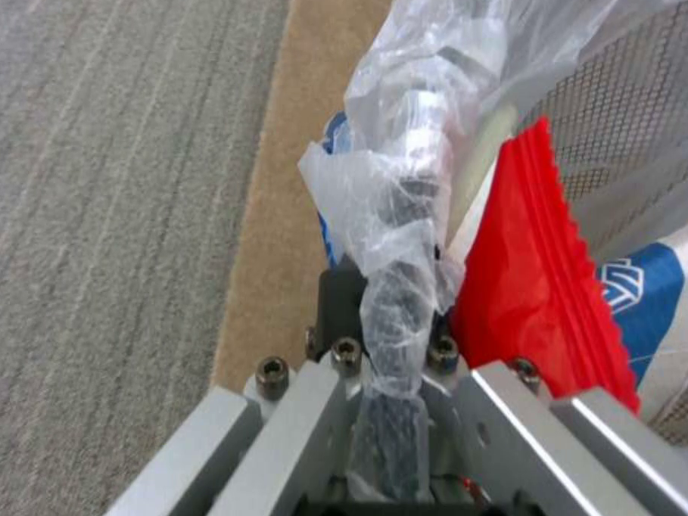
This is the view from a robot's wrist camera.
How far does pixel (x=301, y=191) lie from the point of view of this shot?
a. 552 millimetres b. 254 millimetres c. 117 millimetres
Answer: a.
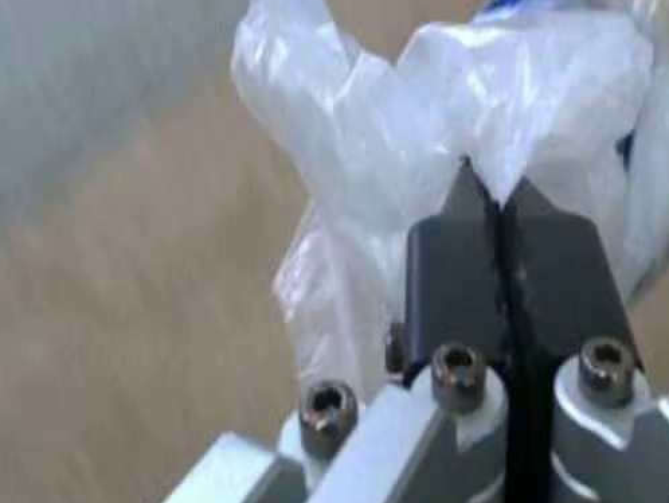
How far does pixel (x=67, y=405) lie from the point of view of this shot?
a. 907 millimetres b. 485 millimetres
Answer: b.
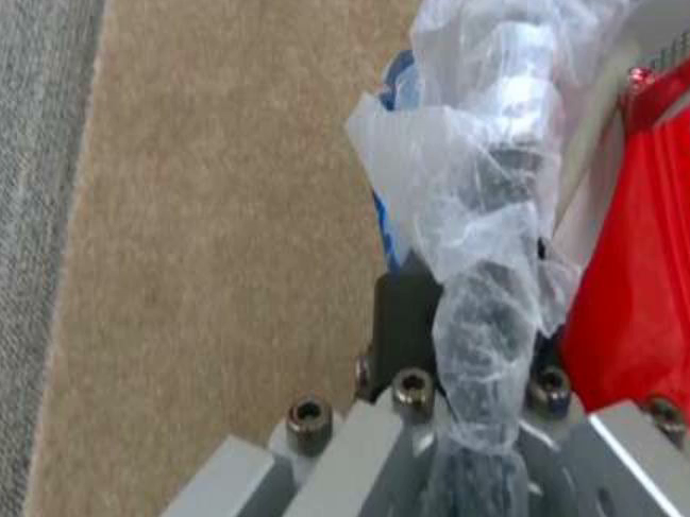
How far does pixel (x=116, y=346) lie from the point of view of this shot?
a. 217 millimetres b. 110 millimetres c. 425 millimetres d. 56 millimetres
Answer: c.
